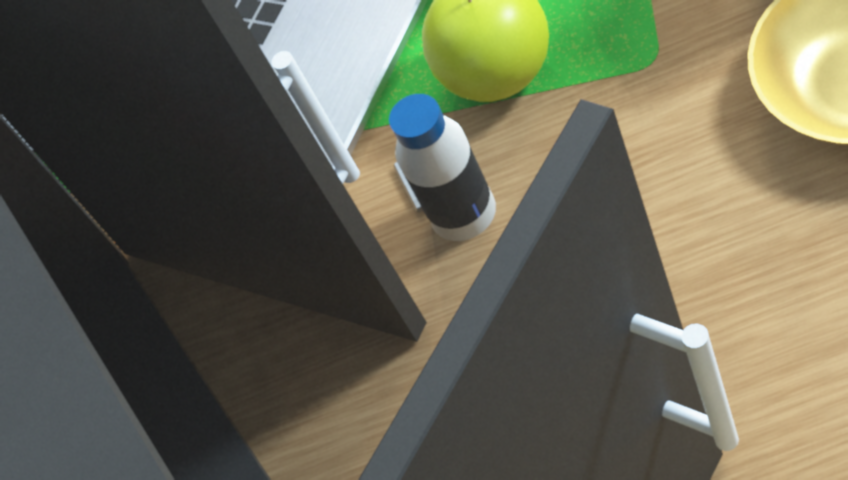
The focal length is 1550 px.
Operator: farther from camera: the point at (115, 166) or the point at (428, 70)?
Robot: Of the point at (115, 166) and the point at (428, 70), the camera is farther from the point at (428, 70).
Operator: Tell me the distance from the viewpoint to the point at (202, 372).
Robot: In this image, the depth of the point at (202, 372) is roughly 970 mm.
Operator: which of the bottle at (441, 169) and the point at (254, 4) does the camera see from farther away
Robot: Between the bottle at (441, 169) and the point at (254, 4), the object deeper in the scene is the point at (254, 4).
Operator: which is deeper the point at (548, 165) or the point at (279, 224)
Robot: Of the point at (548, 165) and the point at (279, 224), the camera is farther from the point at (279, 224).
Operator: what is distance between the point at (548, 165) and the bottle at (441, 169)
Robot: Going straight from the point at (548, 165) to the bottle at (441, 169) covers 335 mm.
Operator: The point at (354, 190) is less than 500 mm from camera, true?
Robot: No.
